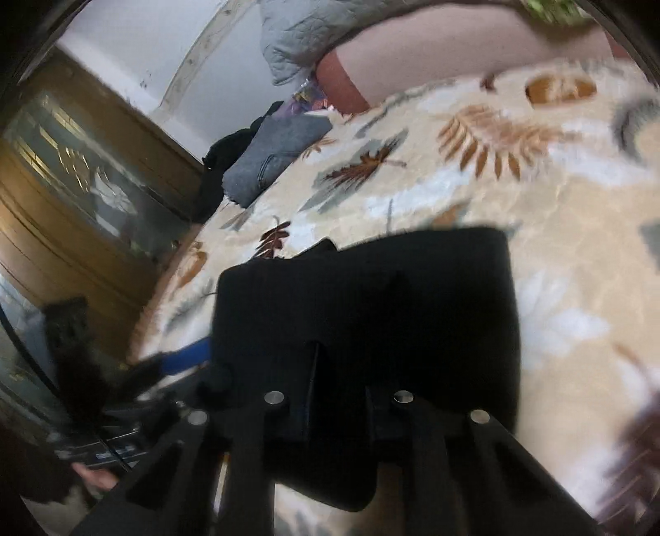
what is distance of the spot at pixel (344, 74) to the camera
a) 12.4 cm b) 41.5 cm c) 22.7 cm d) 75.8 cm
b
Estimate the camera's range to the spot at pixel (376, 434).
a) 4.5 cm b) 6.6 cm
b
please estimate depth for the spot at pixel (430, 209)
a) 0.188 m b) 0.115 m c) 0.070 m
a
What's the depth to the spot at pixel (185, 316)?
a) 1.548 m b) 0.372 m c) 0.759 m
b
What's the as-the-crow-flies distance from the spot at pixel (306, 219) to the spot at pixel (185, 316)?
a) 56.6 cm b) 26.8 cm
b
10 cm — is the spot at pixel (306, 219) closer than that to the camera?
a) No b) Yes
a
